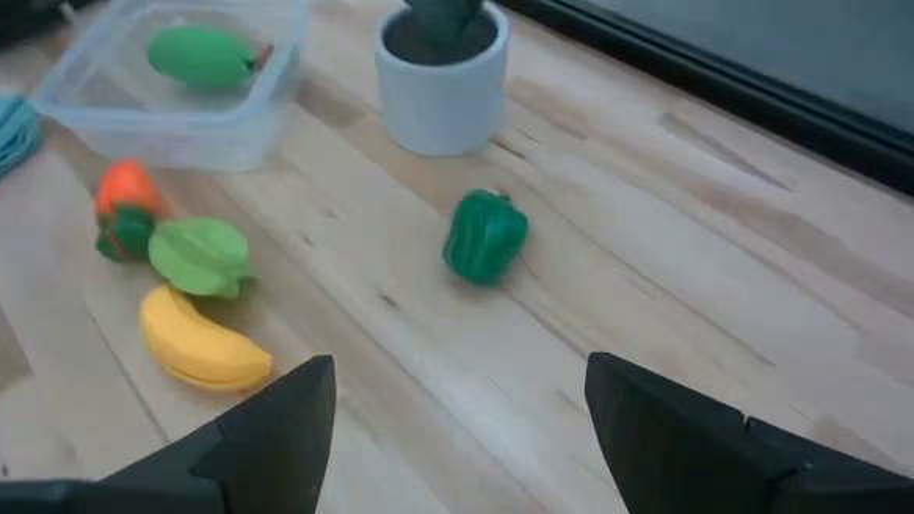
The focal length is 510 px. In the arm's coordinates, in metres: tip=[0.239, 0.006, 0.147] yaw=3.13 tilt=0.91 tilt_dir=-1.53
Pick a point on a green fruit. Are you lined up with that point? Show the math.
Green fruit: pixel (198, 54)
Spot straight below the gripper: (456, 501)
Gap right in the picture ≈ -0.201 m
Gap up in the picture ≈ 0.338 m
Picture right, in the arm's axes = (cos(yaw), sin(yaw)) = (cos(3.13), sin(3.13)) = (-1.000, 0.012)
Picture up, in the arm's axes = (-sin(yaw), cos(yaw)) = (-0.012, -1.000)
Move = gap right · picture right + gap up · picture up = -0.201 · (-1.000, 0.012) + 0.338 · (-0.012, -1.000) = (0.197, -0.340) m
New position = tip + move = (0.239, 0.006) + (0.197, -0.340) = (0.436, -0.334) m
Distance to move = √(0.197² + (-0.340)²) = 0.393 m
Lined up (within 0.02 m)? 0.393 ≥ 0.02, so no
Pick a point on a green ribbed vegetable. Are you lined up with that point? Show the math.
Green ribbed vegetable: pixel (486, 237)
Spot straight below the gripper: (456, 501)
Gap right in the picture ≈ 0.021 m
Gap up in the picture ≈ 0.137 m
Picture right, in the arm's axes = (cos(yaw), sin(yaw)) = (cos(3.13), sin(3.13)) = (-1.000, 0.012)
Picture up, in the arm's axes = (-sin(yaw), cos(yaw)) = (-0.012, -1.000)
Move = gap right · picture right + gap up · picture up = 0.021 · (-1.000, 0.012) + 0.137 · (-0.012, -1.000) = (-0.023, -0.137) m
New position = tip + move = (0.239, 0.006) + (-0.023, -0.137) = (0.216, -0.131) m
Distance to move = √((-0.023)² + (-0.137)²) = 0.139 m
Lined up (within 0.02 m)? 0.139 ≥ 0.02, so no
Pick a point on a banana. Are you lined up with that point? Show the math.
Banana: pixel (209, 354)
Spot straight below the gripper: (456, 501)
Gap right in the picture ≈ -0.132 m
Gap up in the picture ≈ 0.070 m
Picture right, in the arm's axes = (cos(yaw), sin(yaw)) = (cos(3.13), sin(3.13)) = (-1.000, 0.012)
Picture up, in the arm's axes = (-sin(yaw), cos(yaw)) = (-0.012, -1.000)
Move = gap right · picture right + gap up · picture up = -0.132 · (-1.000, 0.012) + 0.070 · (-0.012, -1.000) = (0.131, -0.072) m
New position = tip + move = (0.239, 0.006) + (0.131, -0.072) = (0.370, -0.066) m
Distance to move = √(0.131² + (-0.072)²) = 0.149 m
Lined up (within 0.02 m)? 0.149 ≥ 0.02, so no
